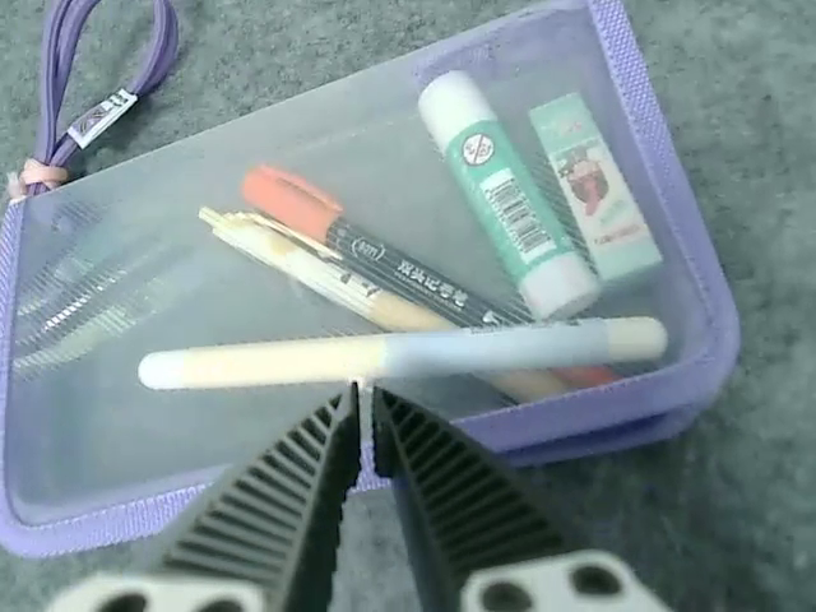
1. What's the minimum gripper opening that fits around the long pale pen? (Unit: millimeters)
11mm
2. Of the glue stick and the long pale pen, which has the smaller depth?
The long pale pen
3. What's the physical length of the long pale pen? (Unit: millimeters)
149mm
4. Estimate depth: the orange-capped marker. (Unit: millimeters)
184mm
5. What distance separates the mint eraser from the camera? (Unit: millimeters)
168mm
